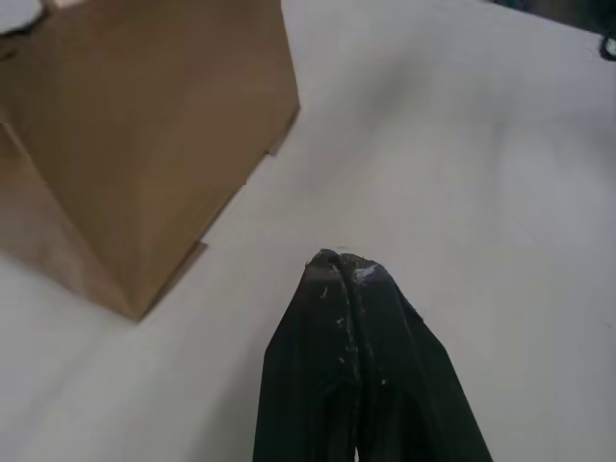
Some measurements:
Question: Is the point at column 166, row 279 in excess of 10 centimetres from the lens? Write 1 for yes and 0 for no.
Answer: 1

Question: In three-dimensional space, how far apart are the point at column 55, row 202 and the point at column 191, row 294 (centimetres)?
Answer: About 9.1 centimetres

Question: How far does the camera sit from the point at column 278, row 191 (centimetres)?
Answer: About 25.5 centimetres

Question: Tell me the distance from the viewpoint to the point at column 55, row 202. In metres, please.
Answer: About 0.125 metres

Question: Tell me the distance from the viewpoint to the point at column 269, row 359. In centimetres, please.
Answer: About 6.5 centimetres

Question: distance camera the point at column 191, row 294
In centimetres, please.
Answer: About 20.2 centimetres

